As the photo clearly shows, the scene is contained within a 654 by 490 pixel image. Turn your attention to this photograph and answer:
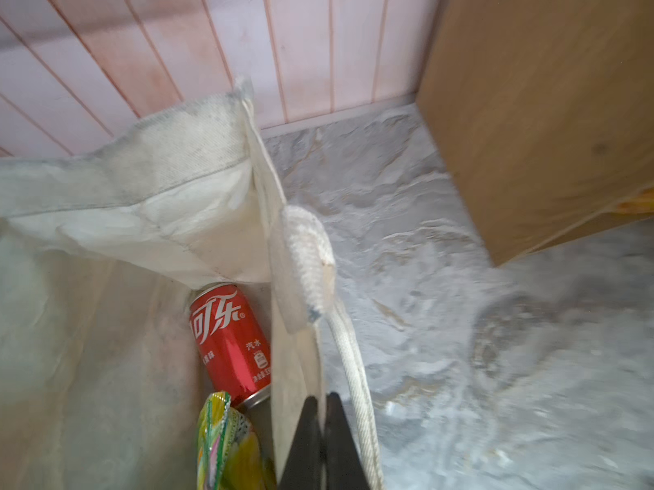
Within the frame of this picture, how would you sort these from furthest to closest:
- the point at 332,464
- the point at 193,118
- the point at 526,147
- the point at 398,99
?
the point at 398,99, the point at 526,147, the point at 193,118, the point at 332,464

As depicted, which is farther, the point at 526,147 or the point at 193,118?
the point at 526,147

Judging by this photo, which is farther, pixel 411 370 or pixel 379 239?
pixel 379 239

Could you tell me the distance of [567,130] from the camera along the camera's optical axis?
8.77 inches

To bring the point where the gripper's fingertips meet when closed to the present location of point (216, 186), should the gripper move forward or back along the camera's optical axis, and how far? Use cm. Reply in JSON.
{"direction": "forward", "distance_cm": 5.3}

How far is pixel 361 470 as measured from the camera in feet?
0.20

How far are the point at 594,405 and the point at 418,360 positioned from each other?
18.7 cm

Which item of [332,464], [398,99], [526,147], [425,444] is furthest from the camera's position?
[398,99]

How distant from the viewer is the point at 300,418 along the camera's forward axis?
3.14 inches

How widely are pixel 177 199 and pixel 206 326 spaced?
0.14 m

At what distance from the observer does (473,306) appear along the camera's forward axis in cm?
33.1

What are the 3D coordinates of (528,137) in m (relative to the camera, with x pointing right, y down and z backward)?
(0.184, -0.091, -0.258)

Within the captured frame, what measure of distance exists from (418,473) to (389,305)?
0.525 feet

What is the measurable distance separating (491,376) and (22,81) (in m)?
0.61

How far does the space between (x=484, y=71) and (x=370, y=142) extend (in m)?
0.16

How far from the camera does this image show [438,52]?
0.35m

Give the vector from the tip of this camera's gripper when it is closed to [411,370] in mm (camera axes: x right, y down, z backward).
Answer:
(97, 80, -215)

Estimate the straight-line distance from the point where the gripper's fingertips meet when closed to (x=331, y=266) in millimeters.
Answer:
47

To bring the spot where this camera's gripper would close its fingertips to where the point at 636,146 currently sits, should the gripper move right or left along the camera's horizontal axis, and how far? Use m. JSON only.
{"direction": "right", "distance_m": 0.202}

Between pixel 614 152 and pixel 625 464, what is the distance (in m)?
0.30

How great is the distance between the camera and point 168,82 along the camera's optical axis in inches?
14.06

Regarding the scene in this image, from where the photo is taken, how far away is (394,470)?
0.907 feet

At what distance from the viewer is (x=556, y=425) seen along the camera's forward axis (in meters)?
0.29

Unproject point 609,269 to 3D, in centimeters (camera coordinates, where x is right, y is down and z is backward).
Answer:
(34.7, 2.8, -34.5)

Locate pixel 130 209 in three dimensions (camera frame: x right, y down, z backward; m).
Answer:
(-0.104, -0.017, -0.143)

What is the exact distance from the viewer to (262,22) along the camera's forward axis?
33.1 centimetres

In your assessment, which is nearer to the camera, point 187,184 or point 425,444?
point 187,184
